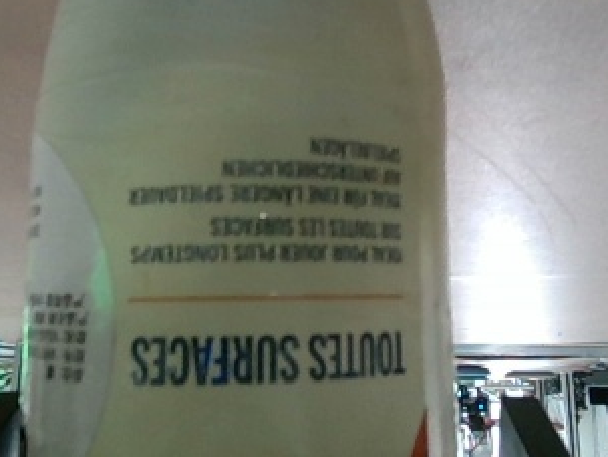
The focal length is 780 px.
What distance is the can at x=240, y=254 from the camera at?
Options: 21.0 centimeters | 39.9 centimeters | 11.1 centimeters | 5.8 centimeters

11.1 centimeters

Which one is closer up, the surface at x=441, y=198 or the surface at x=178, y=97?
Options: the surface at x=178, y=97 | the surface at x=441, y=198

the surface at x=178, y=97

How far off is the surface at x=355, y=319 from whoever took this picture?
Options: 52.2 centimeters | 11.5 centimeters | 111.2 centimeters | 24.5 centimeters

11.5 centimeters

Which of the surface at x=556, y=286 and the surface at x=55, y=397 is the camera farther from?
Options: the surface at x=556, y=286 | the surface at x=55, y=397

the surface at x=556, y=286

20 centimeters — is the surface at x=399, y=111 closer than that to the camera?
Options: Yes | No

Yes

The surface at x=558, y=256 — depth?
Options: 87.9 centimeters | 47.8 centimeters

47.8 centimeters

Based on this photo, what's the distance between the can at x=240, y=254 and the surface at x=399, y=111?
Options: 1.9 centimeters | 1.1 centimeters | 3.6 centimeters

3.6 centimeters

